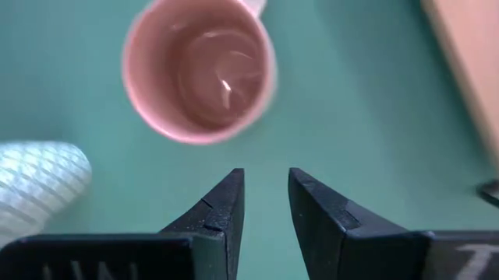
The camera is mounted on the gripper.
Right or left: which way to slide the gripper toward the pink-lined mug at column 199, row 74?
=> left
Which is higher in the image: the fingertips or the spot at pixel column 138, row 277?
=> the fingertips
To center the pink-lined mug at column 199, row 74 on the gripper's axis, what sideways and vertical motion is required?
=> left by 0.055 metres, then up by 0.030 metres
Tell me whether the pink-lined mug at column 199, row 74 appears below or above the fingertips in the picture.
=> above
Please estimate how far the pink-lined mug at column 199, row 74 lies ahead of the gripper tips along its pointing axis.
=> roughly 0.147 metres
